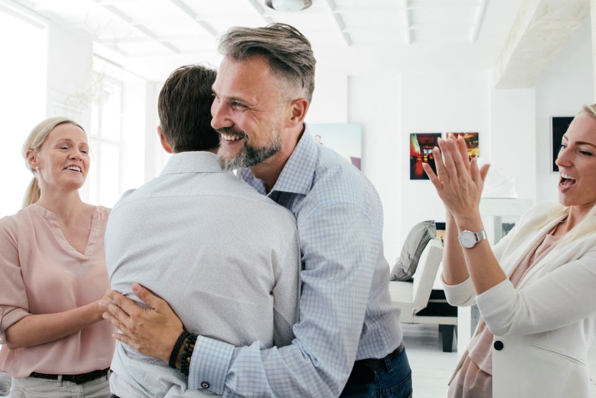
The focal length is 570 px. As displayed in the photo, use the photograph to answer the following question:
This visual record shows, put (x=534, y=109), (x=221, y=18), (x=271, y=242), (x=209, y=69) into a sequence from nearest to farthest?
(x=271, y=242), (x=209, y=69), (x=221, y=18), (x=534, y=109)

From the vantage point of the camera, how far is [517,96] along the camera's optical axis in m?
8.83

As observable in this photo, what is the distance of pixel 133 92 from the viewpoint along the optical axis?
33.6ft

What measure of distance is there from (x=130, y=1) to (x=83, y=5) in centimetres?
64

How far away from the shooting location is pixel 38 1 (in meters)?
6.51

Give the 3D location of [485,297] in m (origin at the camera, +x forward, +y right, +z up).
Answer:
(1.37, 0.45, -0.24)

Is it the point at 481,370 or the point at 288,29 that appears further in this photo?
the point at 481,370

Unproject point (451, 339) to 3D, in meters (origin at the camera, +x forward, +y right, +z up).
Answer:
(5.11, 1.37, -1.25)

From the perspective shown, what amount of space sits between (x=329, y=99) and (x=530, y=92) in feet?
10.4

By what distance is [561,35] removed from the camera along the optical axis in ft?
20.1

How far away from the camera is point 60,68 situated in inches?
285

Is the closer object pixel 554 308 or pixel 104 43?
pixel 554 308

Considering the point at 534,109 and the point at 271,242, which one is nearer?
the point at 271,242

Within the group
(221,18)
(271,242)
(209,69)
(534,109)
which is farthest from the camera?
(534,109)

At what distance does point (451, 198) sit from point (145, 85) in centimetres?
957

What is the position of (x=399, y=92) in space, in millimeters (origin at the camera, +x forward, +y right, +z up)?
(9411, 1699, 1770)

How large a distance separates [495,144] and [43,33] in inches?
261

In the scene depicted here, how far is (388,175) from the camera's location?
941 centimetres

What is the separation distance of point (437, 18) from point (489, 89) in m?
2.63

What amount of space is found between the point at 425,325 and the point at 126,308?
5735 mm

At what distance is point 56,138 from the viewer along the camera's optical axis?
201cm

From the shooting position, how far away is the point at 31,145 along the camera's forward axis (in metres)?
2.03

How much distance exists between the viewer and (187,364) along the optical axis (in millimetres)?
1074
